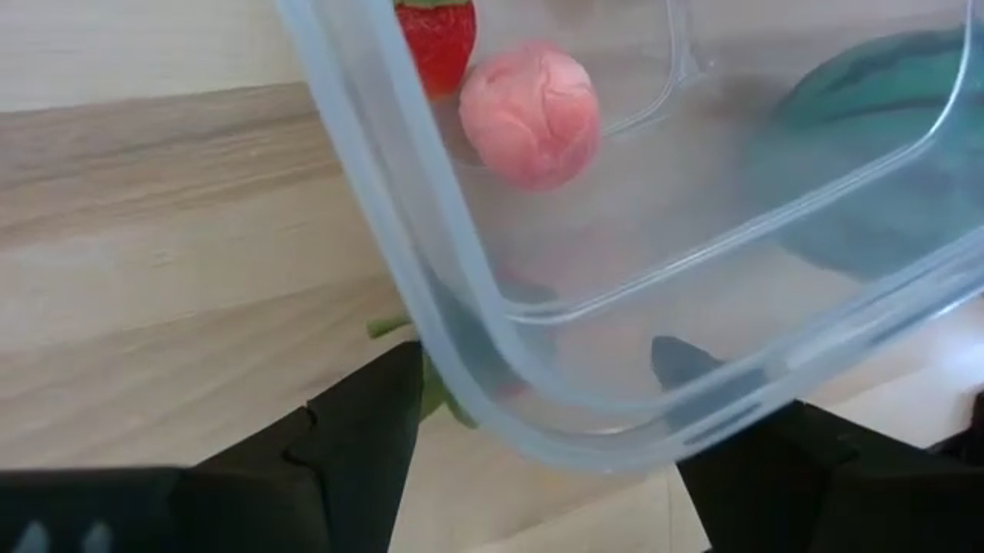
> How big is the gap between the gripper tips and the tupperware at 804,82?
roughly 0.126 meters
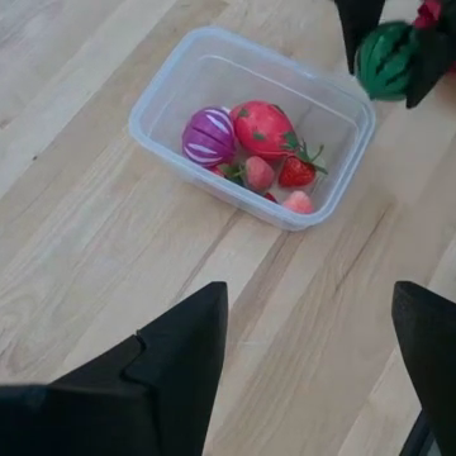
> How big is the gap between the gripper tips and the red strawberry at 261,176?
roughly 0.270 meters
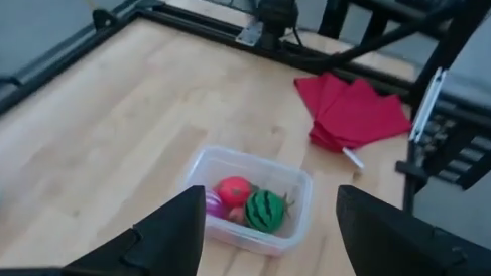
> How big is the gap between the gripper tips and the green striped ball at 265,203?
roughly 0.350 meters
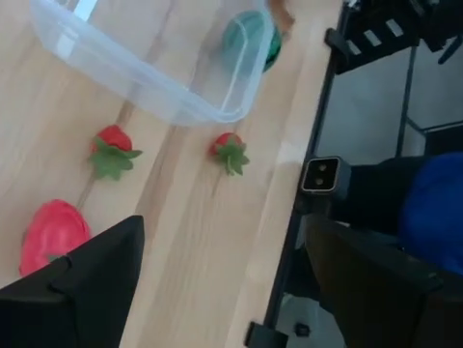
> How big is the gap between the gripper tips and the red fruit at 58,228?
roughly 0.158 meters
